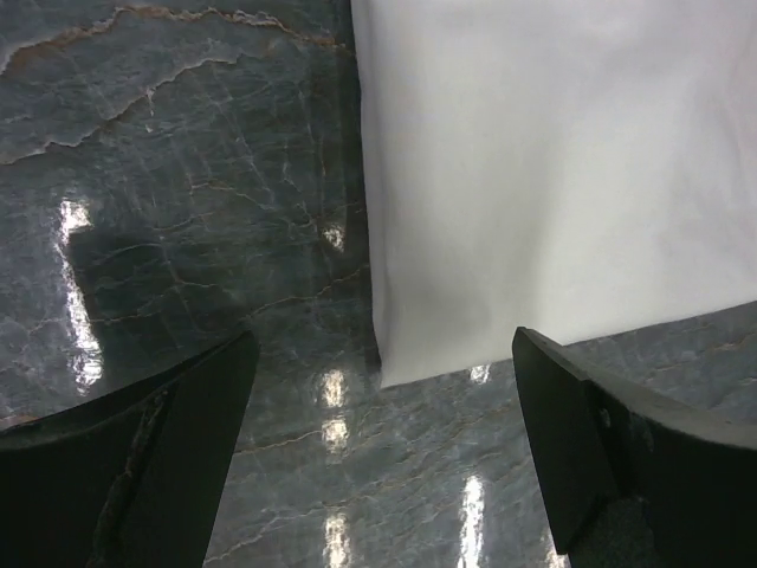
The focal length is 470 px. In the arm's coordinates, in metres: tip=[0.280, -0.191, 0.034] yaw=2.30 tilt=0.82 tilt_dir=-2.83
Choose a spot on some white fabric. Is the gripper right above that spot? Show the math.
White fabric: pixel (561, 150)
Going straight down, the gripper lands at: (358, 330)
Gap right in the picture ≈ 0.066 m
Gap up in the picture ≈ 0.063 m
Picture right, in the arm's axes = (cos(yaw), sin(yaw)) = (cos(2.30), sin(2.30)) = (-0.666, 0.746)
Picture up, in the arm's axes = (-sin(yaw), cos(yaw)) = (-0.746, -0.666)
Move = gap right × picture right + gap up × picture up = 0.066 × (-0.666, 0.746) + 0.063 × (-0.746, -0.666) = (-0.091, 0.007) m
New position = tip + move = (0.280, -0.191) + (-0.091, 0.007) = (0.189, -0.184) m
Length of the move = √((-0.091)² + 0.007²) = 0.091 m
Lined up (within 0.02 m)? 0.091 ≥ 0.02, so no
